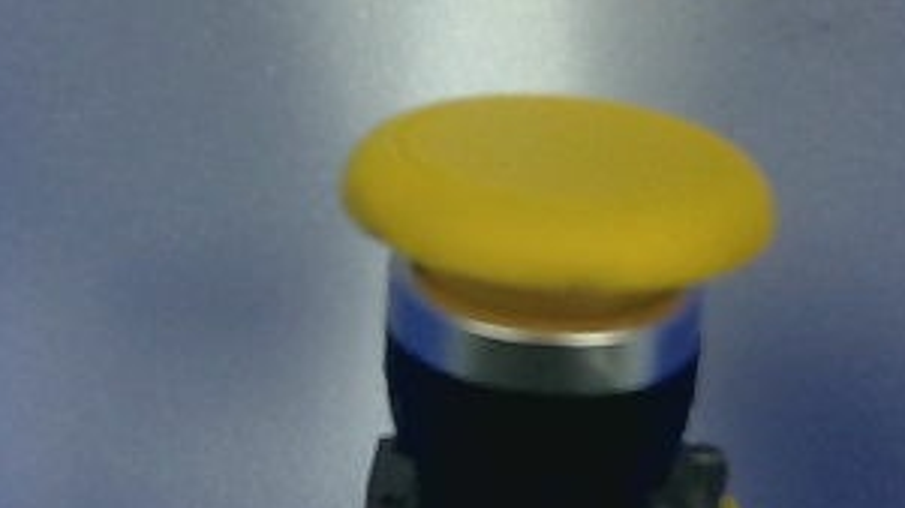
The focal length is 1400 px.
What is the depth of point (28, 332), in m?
0.202
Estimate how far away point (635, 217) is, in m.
0.128
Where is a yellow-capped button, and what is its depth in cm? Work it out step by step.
Position in the image: (539, 205)
Edges: (347, 208), (774, 208)
Apparent size = 774 - 347 = 427 px
Physical size: about 4.2 cm
Distance from the camera = focal length * physical size / apparent size = 1400 * 4.2 / 427 = 13.8 cm
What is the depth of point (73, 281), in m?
0.200
